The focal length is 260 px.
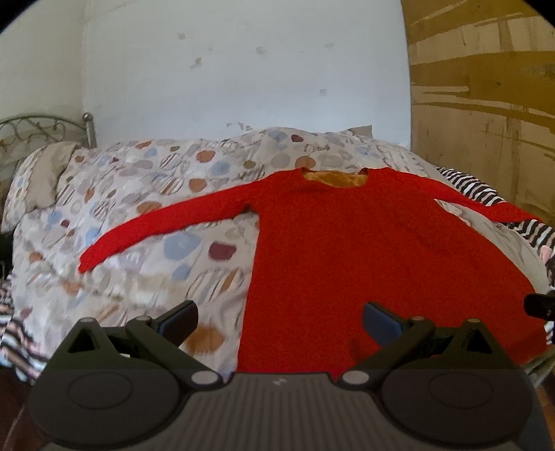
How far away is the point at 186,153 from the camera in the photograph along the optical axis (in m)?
0.744

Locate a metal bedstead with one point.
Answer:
(42, 127)

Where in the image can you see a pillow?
[38, 180]

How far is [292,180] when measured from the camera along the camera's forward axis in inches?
22.70

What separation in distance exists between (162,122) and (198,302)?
1627 millimetres

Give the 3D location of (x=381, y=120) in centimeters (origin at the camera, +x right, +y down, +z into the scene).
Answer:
(66.2, -78.9, 146.1)

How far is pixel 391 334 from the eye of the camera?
102 millimetres

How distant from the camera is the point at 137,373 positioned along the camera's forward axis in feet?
0.179

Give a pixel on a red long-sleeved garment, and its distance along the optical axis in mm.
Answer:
[375,250], 335 mm

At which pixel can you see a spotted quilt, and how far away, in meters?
[149,194], 0.585 meters

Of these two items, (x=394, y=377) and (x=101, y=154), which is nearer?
(x=394, y=377)

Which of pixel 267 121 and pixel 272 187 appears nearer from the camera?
pixel 272 187

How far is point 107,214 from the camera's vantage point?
1.734ft

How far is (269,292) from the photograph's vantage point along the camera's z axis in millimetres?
292

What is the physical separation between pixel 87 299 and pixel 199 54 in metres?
1.610

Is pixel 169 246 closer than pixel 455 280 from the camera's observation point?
No

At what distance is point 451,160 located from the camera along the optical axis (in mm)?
1085

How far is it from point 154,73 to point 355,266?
179.2 cm

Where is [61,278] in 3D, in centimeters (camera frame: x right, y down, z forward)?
(-46.7, 8.0, 39.7)

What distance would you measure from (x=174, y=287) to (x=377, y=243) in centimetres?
29.5

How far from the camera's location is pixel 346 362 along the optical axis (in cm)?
20.9
